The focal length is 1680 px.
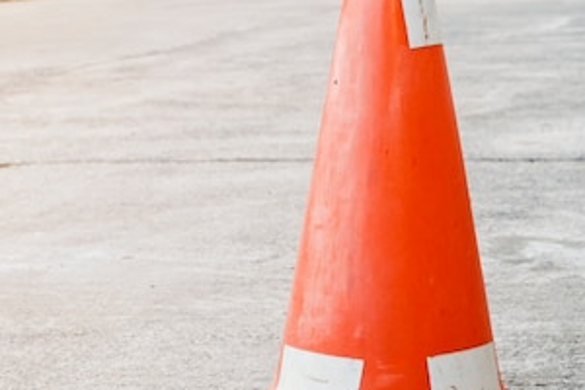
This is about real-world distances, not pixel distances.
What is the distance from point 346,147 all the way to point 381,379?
36 centimetres

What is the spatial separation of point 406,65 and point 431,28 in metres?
0.09

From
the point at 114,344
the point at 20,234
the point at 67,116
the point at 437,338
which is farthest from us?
the point at 67,116

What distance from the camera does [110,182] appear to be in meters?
5.53

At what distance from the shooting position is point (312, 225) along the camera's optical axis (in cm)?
261

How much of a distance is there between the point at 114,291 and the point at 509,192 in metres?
1.66

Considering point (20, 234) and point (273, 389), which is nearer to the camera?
point (273, 389)

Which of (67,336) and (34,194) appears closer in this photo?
(67,336)

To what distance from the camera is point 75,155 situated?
620 cm

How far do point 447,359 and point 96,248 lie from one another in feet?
6.77

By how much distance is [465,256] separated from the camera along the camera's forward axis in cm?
258

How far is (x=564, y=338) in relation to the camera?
11.1ft

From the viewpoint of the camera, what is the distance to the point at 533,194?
5.10 meters

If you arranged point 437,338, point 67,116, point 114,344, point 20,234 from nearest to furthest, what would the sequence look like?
point 437,338, point 114,344, point 20,234, point 67,116

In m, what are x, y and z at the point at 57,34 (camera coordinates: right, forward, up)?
(-1.89, 13.48, 1.30)

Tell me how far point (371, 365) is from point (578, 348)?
923 mm

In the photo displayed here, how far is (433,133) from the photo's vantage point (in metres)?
2.59

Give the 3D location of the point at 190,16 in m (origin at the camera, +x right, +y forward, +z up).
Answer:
(-0.95, 15.62, 1.66)

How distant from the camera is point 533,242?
14.3 ft

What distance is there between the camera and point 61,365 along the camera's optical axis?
3.23 meters

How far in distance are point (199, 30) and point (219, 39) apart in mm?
1238

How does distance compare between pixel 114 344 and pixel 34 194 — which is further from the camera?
pixel 34 194

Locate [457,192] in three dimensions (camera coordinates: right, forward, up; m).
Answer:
(0.25, 2.60, 0.00)
